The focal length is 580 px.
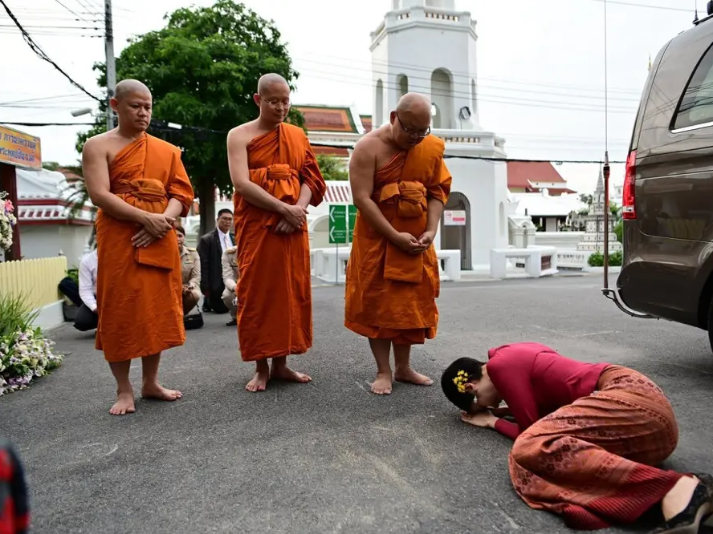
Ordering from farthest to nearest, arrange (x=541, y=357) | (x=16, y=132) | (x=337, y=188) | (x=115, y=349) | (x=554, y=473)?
(x=337, y=188) → (x=16, y=132) → (x=115, y=349) → (x=541, y=357) → (x=554, y=473)

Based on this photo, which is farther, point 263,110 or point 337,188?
point 337,188

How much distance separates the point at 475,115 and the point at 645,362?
1829 cm

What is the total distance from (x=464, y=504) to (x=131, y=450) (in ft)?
4.79

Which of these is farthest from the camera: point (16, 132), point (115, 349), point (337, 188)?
point (337, 188)

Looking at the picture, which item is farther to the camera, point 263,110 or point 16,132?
point 16,132

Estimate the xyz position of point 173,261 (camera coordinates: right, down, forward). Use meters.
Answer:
(-1.01, -0.03, 3.23)

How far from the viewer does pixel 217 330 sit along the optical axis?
636 centimetres

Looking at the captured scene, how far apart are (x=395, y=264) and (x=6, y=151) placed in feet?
24.5

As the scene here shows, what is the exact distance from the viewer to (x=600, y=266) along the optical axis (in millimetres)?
17350

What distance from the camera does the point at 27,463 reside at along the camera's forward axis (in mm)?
2408

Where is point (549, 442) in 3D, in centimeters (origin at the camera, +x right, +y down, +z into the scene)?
(66, 60, 198)

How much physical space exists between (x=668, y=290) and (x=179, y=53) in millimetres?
14584

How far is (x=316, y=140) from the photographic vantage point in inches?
1276

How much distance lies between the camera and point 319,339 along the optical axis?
5.37 metres

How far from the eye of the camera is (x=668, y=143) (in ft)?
10.6

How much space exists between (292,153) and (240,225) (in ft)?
1.79

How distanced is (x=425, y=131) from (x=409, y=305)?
99 cm

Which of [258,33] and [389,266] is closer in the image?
[389,266]

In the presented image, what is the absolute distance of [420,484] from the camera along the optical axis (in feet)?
6.88

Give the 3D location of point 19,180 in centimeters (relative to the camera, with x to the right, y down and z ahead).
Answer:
(-849, -220, 1467)

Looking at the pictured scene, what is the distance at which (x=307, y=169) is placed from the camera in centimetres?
365

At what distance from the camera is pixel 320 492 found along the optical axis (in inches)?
80.5
